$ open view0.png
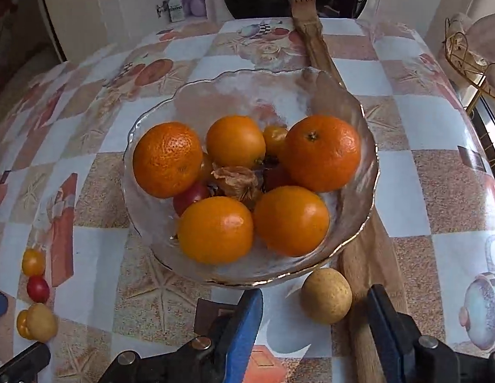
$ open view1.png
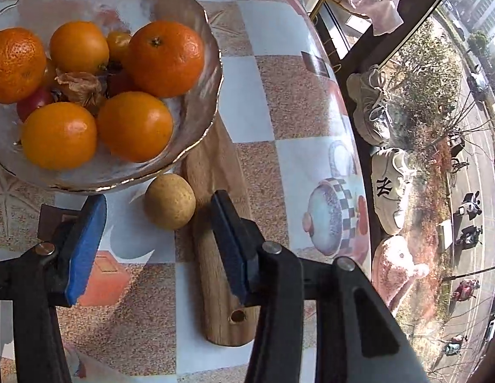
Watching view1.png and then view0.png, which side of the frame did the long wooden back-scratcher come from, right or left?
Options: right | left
left
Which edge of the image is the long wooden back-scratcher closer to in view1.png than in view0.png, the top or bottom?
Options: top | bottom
top
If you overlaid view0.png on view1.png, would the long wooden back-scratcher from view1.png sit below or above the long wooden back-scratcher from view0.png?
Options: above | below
above
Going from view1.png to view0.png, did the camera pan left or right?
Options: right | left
left
